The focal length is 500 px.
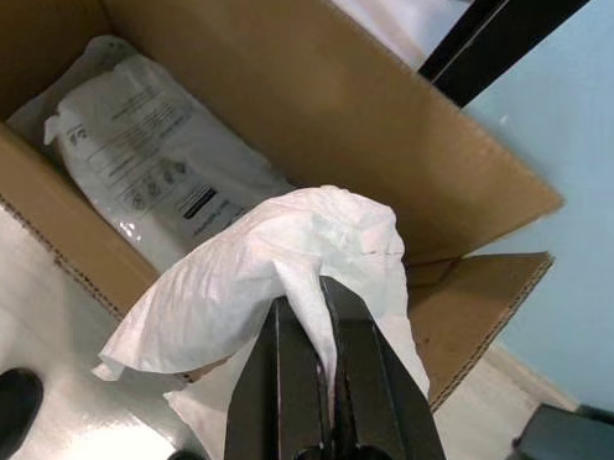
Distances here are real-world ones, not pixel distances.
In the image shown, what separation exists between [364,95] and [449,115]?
2.32 inches

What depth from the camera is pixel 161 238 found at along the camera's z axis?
1.574ft

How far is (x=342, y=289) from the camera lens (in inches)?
3.55

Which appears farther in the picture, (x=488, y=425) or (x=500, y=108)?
(x=488, y=425)

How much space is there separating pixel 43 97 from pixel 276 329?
55.7 centimetres

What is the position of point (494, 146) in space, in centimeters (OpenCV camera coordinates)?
(10.1, -4.5, 27.9)

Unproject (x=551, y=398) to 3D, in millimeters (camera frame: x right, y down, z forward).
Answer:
(319, 221, 684)

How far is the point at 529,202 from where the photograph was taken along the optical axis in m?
0.294

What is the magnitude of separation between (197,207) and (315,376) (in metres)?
0.449

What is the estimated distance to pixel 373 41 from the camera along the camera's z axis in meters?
0.278

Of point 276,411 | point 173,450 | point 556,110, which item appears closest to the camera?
point 276,411

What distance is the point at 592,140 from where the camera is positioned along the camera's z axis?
0.260 meters

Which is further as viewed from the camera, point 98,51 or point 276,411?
point 98,51

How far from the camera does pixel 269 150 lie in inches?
20.03

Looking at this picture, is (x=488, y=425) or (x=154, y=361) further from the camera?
(x=488, y=425)

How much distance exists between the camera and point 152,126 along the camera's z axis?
513mm

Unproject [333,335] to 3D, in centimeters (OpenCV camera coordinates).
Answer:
(0.4, 1.7, 8.0)

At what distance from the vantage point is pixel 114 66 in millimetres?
532

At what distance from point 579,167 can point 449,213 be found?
0.295 feet

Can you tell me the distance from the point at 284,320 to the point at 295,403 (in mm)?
16

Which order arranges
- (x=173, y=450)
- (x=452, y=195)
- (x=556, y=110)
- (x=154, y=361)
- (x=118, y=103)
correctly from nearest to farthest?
1. (x=154, y=361)
2. (x=556, y=110)
3. (x=452, y=195)
4. (x=118, y=103)
5. (x=173, y=450)

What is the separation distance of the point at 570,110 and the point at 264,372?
236mm

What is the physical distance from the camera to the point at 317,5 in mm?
282
